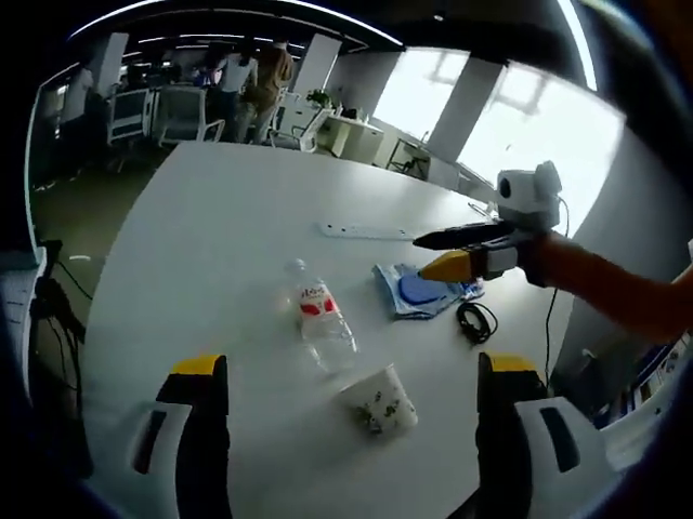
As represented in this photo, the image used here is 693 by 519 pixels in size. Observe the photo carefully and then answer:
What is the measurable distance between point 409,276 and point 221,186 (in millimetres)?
507

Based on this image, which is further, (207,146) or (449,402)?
(207,146)

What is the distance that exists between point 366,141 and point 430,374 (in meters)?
3.440

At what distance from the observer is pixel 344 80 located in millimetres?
4627

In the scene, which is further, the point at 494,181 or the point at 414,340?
the point at 494,181

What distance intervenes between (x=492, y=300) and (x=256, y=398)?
0.623m

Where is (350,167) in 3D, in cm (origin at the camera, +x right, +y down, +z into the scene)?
(-1.1, -40.3, 95.7)

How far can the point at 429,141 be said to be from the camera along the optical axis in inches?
114.14

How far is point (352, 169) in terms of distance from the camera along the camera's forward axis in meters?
0.947

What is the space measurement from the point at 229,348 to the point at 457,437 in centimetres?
34.7

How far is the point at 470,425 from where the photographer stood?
25.4 centimetres

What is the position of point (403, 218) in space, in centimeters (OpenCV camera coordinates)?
(16.6, -12.7, 72.7)

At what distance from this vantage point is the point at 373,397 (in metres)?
0.210

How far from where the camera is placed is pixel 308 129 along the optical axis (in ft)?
5.972

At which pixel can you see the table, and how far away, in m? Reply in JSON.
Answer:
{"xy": [195, 238], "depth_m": 0.342}

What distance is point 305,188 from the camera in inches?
25.02

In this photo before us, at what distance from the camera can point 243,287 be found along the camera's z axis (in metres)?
0.315

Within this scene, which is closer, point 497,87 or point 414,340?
point 414,340
